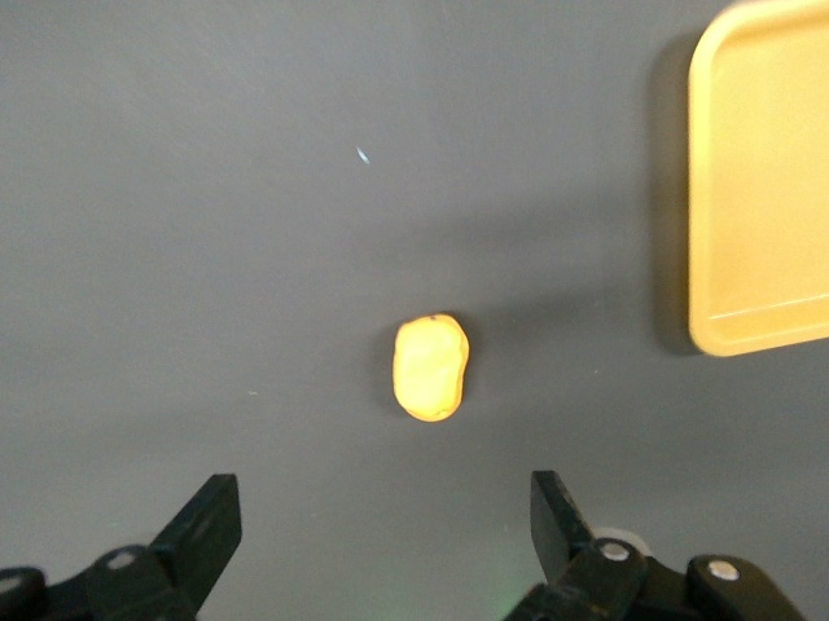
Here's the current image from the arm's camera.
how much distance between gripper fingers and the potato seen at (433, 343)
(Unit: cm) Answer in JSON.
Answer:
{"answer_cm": 23.5}
